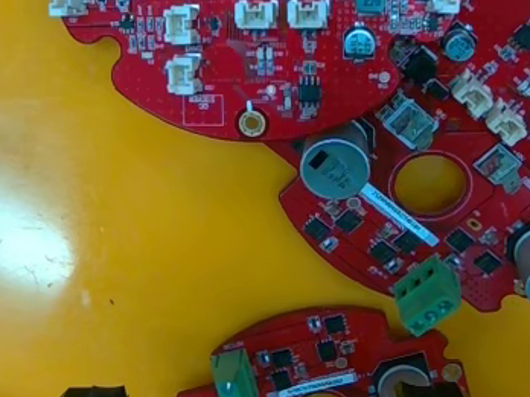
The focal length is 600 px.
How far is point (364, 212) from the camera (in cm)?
16.2
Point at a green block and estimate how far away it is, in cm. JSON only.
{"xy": [427, 294], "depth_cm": 15.8}
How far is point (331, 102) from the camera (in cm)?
13.5
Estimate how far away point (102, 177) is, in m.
0.16
